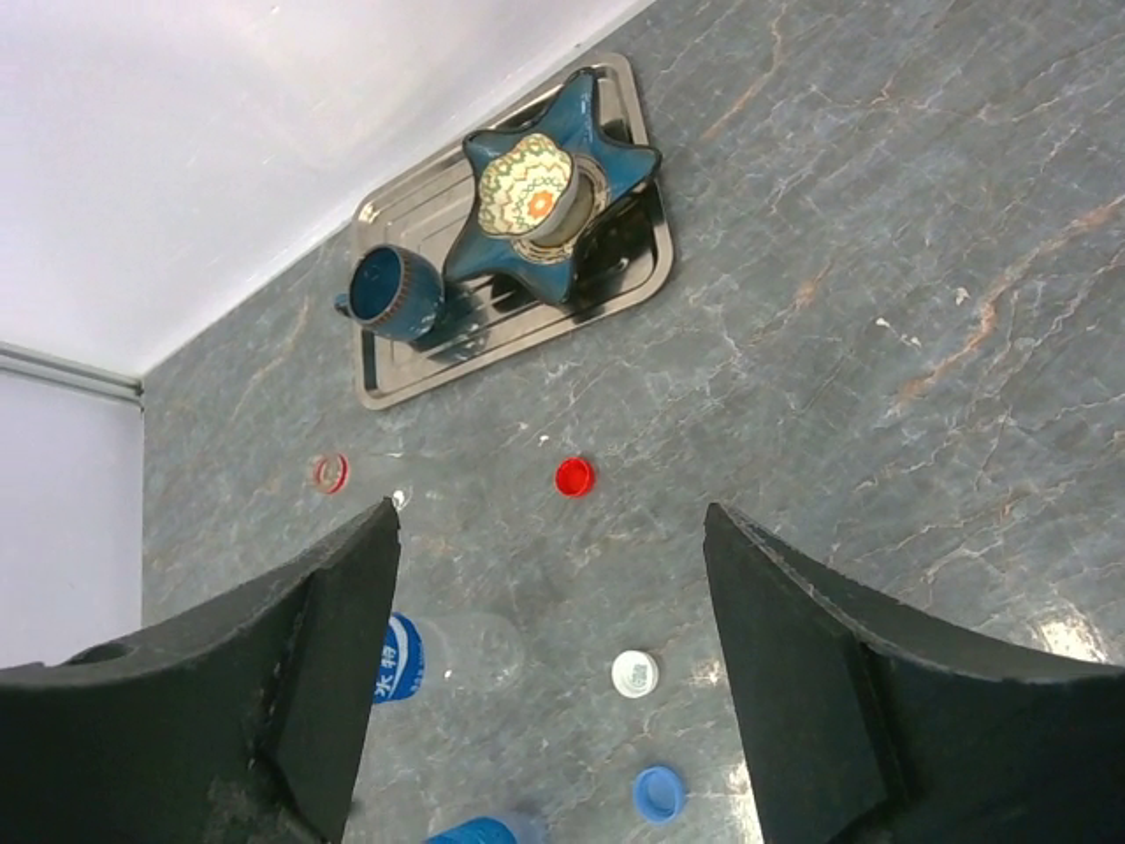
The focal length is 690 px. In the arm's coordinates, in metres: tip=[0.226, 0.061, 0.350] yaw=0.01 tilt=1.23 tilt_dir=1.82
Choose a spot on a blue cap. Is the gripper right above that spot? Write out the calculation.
Blue cap: at (658, 790)
Going straight down, the gripper lands at: (854, 587)
Offset right in the picture: about -0.137 m
Offset up in the picture: about -0.128 m
Picture right, in the arm's axes = (cos(yaw), sin(yaw)) = (cos(0.01), sin(0.01)) = (1.000, 0.010)
Picture up, in the arm's axes = (-sin(yaw), cos(yaw)) = (-0.010, 1.000)
Move = offset right * picture right + offset up * picture up = -0.137 * (1.000, 0.010) + (-0.128) * (-0.010, 1.000) = (-0.136, -0.129) m
Target = tip + move = (0.226, 0.061) + (-0.136, -0.129) = (0.090, -0.068) m
Length of the move = sqrt((-0.136)^2 + (-0.129)^2) = 0.187 m
Lined up (within 0.02 m)? 0.187 >= 0.02, so no
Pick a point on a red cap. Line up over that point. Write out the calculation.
Red cap: at (575, 473)
Going straight down, the gripper lands at: (854, 587)
Offset right in the picture: about -0.194 m
Offset up in the picture: about 0.094 m
Picture right, in the arm's axes = (cos(yaw), sin(yaw)) = (cos(0.01), sin(0.01)) = (1.000, 0.010)
Picture up, in the arm's axes = (-sin(yaw), cos(yaw)) = (-0.010, 1.000)
Move = offset right * picture right + offset up * picture up = -0.194 * (1.000, 0.010) + 0.094 * (-0.010, 1.000) = (-0.195, 0.092) m
Target = tip + move = (0.226, 0.061) + (-0.195, 0.092) = (0.031, 0.153) m
Length of the move = sqrt((-0.195)^2 + 0.092^2) = 0.216 m
Lined up before the move (within 0.02 m)? 0.216 >= 0.02, so no
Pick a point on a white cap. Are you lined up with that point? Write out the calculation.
White cap: at (635, 672)
Going straight down, the gripper lands at: (854, 587)
Offset right in the picture: about -0.151 m
Offset up in the picture: about -0.053 m
Picture right, in the arm's axes = (cos(yaw), sin(yaw)) = (cos(0.01), sin(0.01)) = (1.000, 0.010)
Picture up, in the arm's axes = (-sin(yaw), cos(yaw)) = (-0.010, 1.000)
Move = offset right * picture right + offset up * picture up = -0.151 * (1.000, 0.010) + (-0.053) * (-0.010, 1.000) = (-0.150, -0.055) m
Target = tip + move = (0.226, 0.061) + (-0.150, -0.055) = (0.076, 0.006) m
Length of the move = sqrt((-0.150)^2 + (-0.055)^2) = 0.160 m
Lined up (within 0.02 m)? 0.160 >= 0.02, so no
